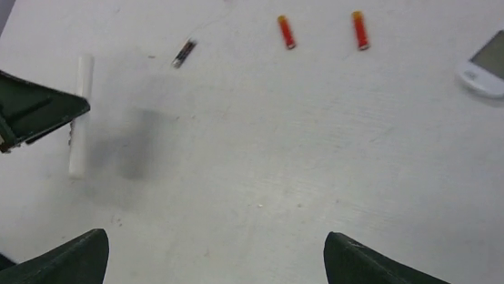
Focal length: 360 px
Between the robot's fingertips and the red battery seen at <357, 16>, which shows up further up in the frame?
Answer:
The red battery seen at <357, 16>.
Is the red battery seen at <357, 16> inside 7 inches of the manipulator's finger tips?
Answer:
No.
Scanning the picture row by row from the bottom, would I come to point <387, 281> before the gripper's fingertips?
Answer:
Yes.
